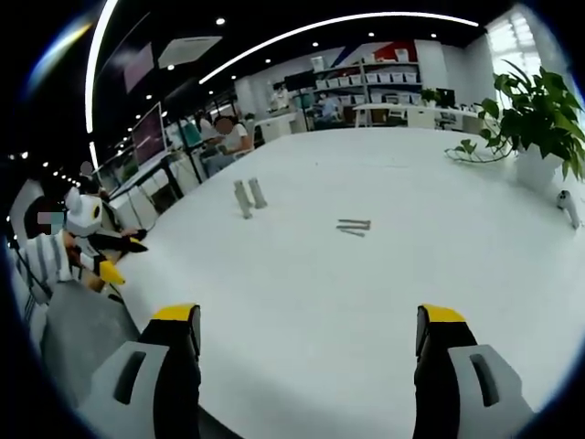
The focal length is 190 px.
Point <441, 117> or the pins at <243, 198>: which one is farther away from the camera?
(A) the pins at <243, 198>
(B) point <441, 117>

B

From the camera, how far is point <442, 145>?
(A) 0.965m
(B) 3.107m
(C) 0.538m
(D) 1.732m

C

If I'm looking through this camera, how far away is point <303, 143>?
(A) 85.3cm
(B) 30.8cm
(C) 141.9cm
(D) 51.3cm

A

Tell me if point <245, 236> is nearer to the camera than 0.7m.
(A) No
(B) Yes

B

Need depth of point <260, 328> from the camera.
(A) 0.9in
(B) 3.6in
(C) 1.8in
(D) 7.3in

D

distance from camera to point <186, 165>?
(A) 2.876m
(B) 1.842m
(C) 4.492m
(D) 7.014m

B

